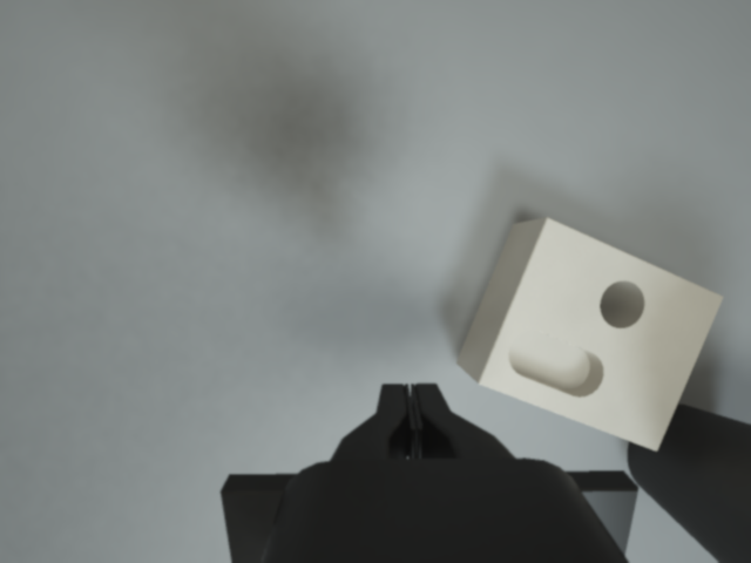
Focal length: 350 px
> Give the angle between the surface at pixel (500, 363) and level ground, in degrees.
0 degrees
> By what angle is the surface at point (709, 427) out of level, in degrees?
83 degrees
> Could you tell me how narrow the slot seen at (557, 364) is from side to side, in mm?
24 mm
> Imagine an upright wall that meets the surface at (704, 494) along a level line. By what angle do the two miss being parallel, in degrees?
7 degrees
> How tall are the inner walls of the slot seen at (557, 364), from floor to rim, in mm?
10 mm
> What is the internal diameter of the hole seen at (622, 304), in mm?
24 mm
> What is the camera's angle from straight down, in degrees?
7 degrees
